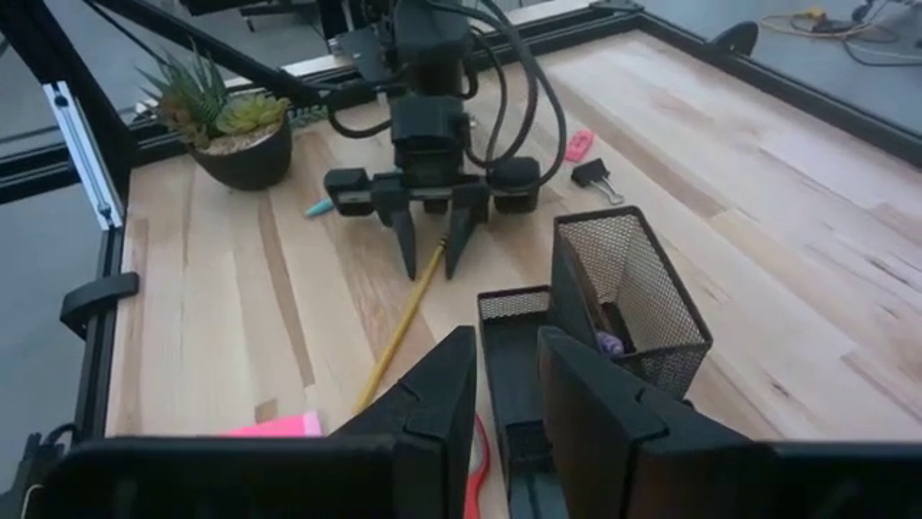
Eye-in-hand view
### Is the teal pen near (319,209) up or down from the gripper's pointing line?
Down

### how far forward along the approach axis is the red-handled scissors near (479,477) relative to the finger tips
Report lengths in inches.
4.7 inches

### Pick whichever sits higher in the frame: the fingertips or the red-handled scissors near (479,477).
The fingertips

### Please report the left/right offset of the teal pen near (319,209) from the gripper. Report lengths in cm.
Left 15.3 centimeters

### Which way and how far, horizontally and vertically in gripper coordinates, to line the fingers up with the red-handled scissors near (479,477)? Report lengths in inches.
Left 0.1 inches, then down 6.4 inches

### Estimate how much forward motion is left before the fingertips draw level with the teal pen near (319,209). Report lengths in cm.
35.2 centimeters

